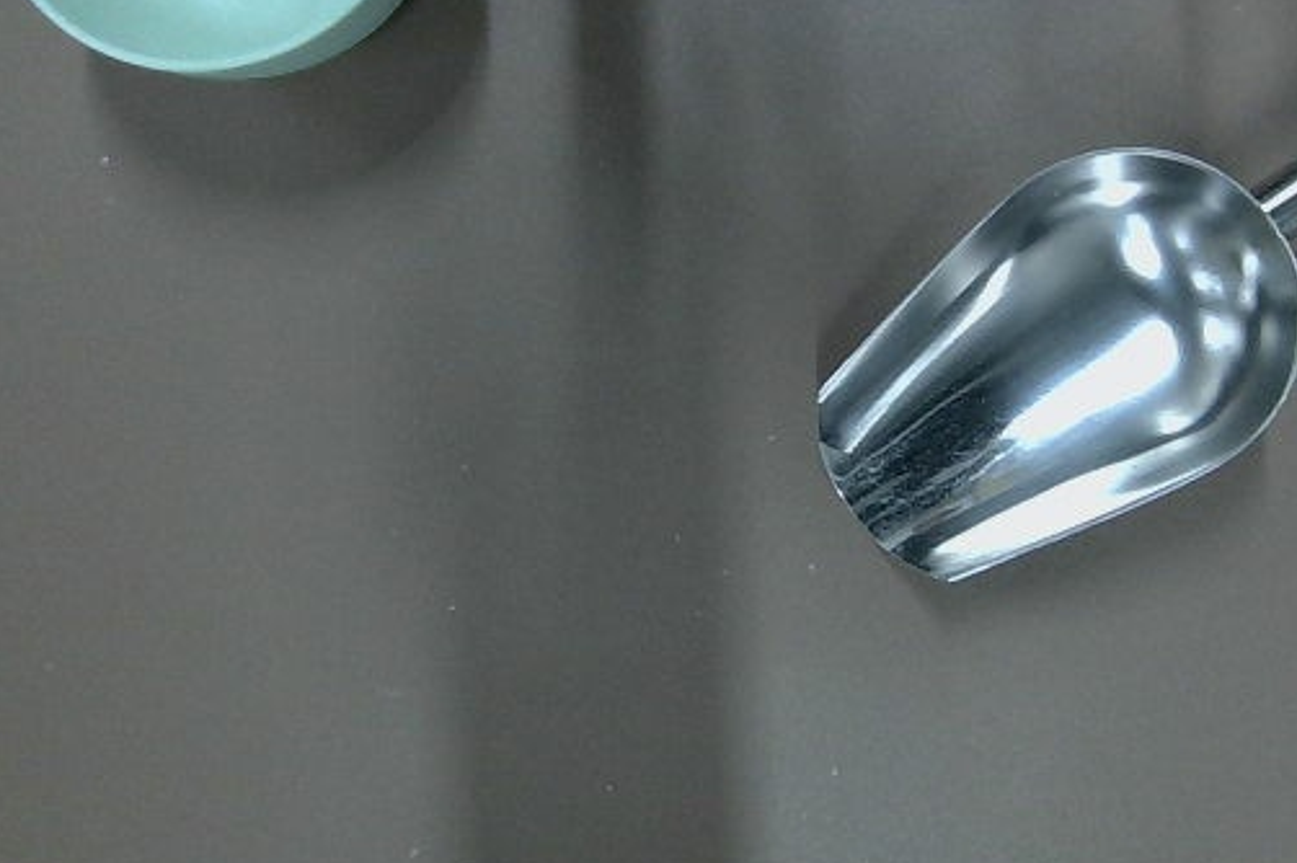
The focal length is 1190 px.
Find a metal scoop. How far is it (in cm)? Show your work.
Pixel: (1101, 347)
Endpoints: (1146, 149), (1275, 408)
Apparent size = √((1275 - 1146)² + (408 - 149)²) = 289 px
Real size ≈ 8.1 cm
Distance = focal length × real size / apparent size = 1190 × 8.1 / 289 = 33.4 cm
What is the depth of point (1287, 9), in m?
0.379
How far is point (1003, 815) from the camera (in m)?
0.364
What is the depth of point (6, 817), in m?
0.379
